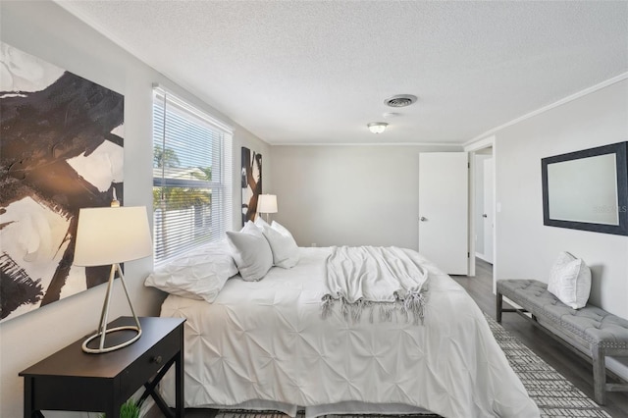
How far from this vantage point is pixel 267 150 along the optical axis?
480 cm

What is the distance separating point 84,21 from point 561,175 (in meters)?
3.77

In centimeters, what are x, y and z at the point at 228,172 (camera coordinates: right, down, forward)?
(-101, -43, 319)

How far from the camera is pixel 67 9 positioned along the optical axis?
4.31ft

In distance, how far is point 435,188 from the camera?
4.67m

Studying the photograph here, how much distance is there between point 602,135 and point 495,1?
1801mm

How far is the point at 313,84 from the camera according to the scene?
2211mm

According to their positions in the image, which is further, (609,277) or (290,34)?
(609,277)

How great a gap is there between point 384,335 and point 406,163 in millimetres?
3720

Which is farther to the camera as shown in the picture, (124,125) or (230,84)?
(230,84)

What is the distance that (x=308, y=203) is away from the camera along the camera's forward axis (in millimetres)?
4957

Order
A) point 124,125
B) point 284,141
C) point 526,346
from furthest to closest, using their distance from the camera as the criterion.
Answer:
point 284,141 > point 526,346 > point 124,125

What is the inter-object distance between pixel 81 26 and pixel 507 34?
2.28m

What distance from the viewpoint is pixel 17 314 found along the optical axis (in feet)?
3.58

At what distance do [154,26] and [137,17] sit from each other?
3.4 inches

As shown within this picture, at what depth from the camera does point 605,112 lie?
2.18 metres

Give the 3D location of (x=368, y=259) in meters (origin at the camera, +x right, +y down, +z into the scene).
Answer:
(0.54, 0.50, 2.68)

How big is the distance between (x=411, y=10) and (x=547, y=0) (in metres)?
0.61

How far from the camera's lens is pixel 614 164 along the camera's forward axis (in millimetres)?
2088

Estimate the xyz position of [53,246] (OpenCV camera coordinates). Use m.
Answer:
(-1.16, 0.17, 1.21)

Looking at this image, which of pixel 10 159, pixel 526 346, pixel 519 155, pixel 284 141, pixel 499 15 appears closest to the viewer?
pixel 10 159

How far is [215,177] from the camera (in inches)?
116
